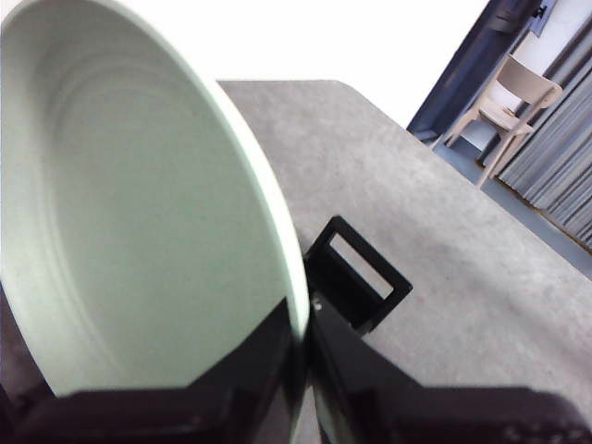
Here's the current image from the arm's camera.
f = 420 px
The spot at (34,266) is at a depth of 21.6 cm.
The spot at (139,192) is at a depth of 17.7 cm.
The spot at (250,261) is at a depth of 14.7 cm.
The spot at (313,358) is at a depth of 11.0 cm.
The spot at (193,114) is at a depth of 14.4 cm.
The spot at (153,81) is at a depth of 15.0 cm.
